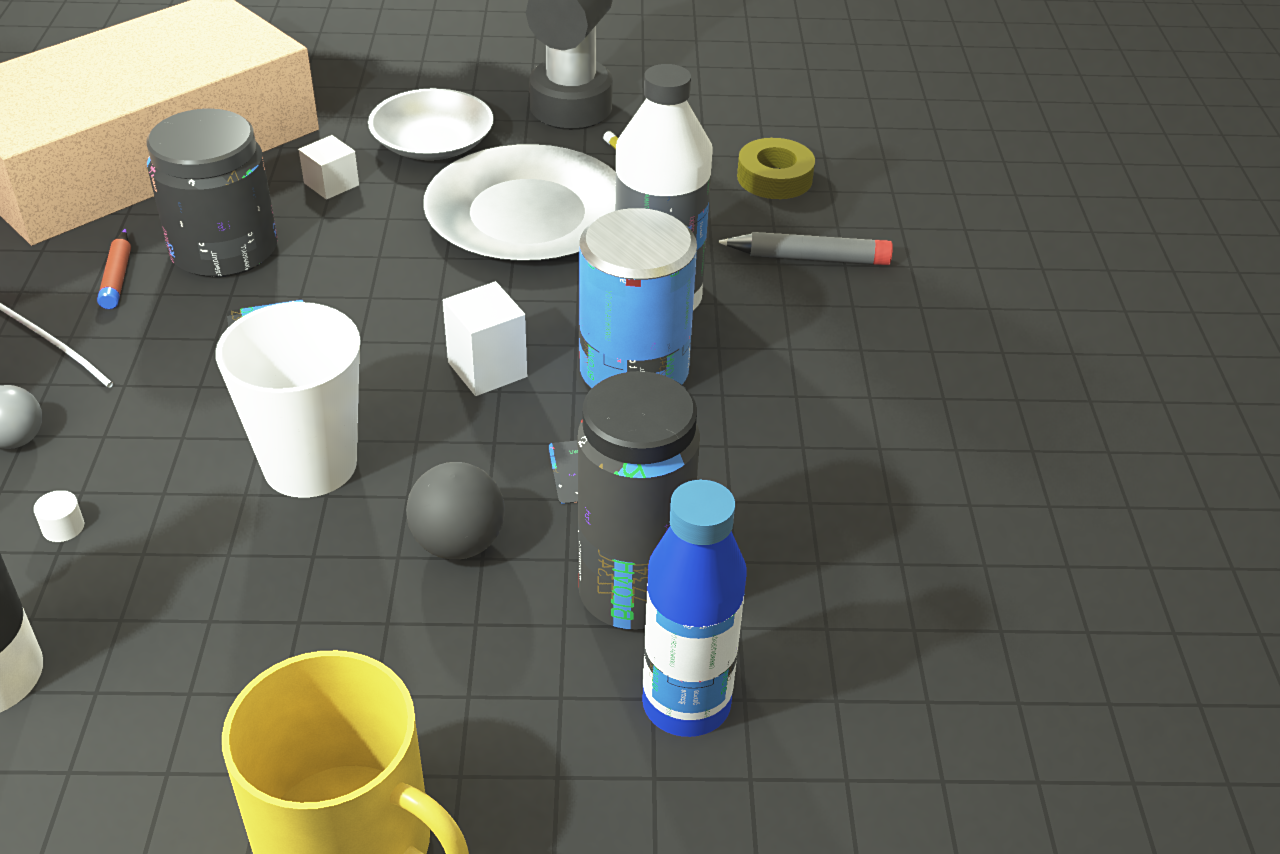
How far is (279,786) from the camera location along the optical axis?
698mm

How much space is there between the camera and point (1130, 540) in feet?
2.800

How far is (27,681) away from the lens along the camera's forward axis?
0.747 meters

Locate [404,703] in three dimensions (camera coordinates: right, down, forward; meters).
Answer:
(-0.108, 0.126, 0.643)

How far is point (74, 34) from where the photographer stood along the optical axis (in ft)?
4.207

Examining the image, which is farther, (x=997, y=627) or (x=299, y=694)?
(x=997, y=627)

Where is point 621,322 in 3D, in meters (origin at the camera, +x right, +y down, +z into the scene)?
(-0.012, -0.066, 0.883)

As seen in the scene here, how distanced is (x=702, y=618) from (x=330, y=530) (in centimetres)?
27.4

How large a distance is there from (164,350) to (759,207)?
18.09 inches

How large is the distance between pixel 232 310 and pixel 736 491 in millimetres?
387

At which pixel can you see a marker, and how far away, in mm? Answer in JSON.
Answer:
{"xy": [114, 272], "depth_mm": 1000}

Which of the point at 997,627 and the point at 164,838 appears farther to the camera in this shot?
the point at 997,627

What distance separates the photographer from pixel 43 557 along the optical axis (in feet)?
2.692

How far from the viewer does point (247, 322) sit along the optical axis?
2.741ft

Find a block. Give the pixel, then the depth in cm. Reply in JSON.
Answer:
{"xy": [485, 338], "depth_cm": 90.7}

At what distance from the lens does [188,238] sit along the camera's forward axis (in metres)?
0.993

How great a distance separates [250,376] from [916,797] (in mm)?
456

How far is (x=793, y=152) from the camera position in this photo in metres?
1.131

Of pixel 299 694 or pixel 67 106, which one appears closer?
pixel 299 694
